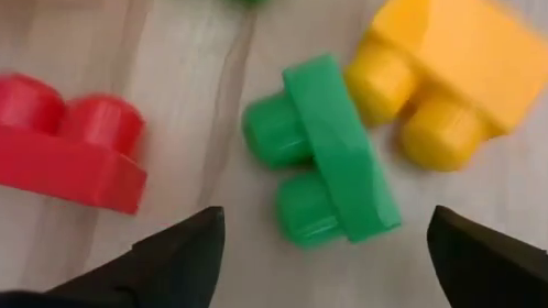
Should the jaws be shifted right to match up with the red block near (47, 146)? no
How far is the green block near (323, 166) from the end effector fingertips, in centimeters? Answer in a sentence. The Euclidean distance from the gripper fingertips to the green block near (323, 166) is 2 centimeters.
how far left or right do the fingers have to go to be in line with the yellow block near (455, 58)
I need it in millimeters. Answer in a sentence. The side-to-side move that centers the gripper on the yellow block near (455, 58) is 44 millimeters to the right.
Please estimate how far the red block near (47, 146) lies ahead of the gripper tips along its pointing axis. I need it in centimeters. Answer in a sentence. In the gripper's forward direction, the gap from the tips to the red block near (47, 146) measures 1 centimeter.
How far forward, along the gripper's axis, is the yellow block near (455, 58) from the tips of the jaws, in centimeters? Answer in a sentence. The axial distance from the jaws to the yellow block near (455, 58) is 3 centimeters.
